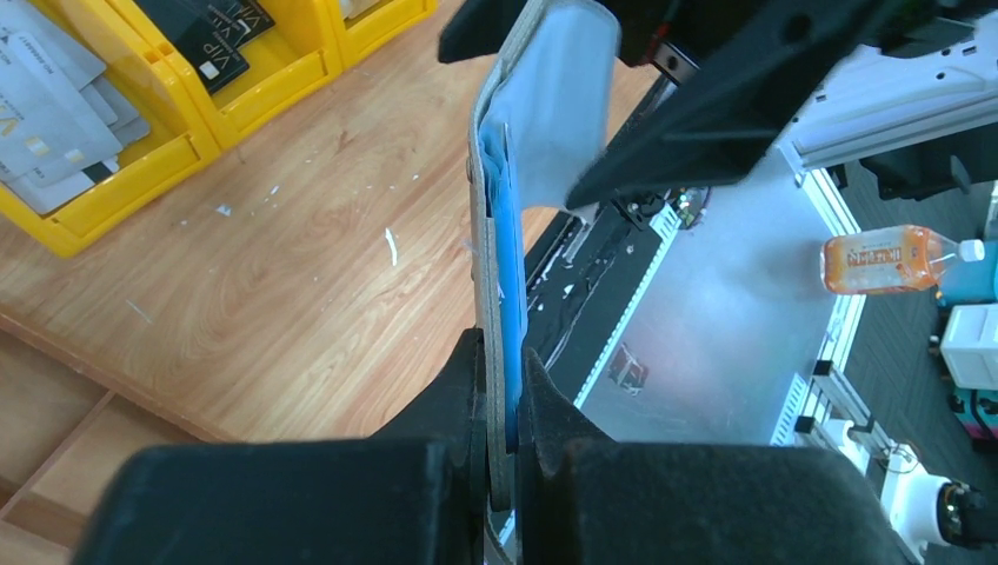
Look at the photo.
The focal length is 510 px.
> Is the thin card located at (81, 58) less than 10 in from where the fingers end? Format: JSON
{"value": false}
